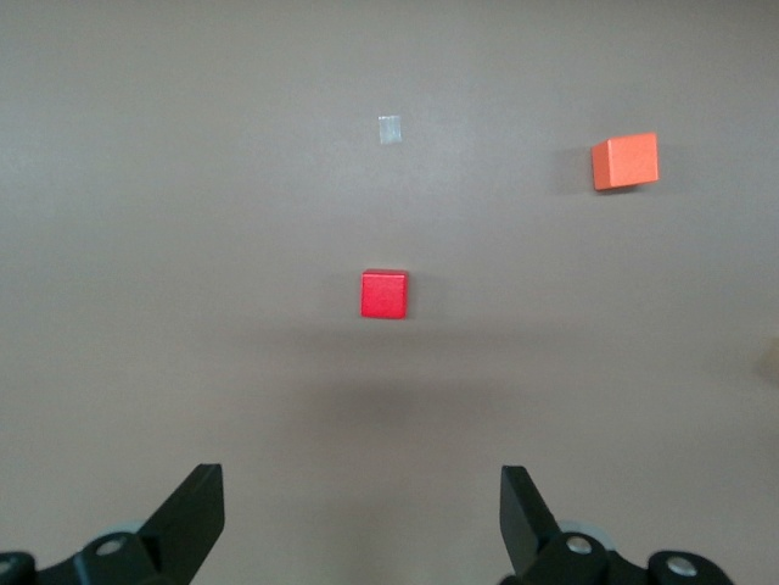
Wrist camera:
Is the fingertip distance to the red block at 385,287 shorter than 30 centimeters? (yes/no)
No.
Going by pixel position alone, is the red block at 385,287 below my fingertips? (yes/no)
No.
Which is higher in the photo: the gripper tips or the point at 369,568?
The gripper tips.
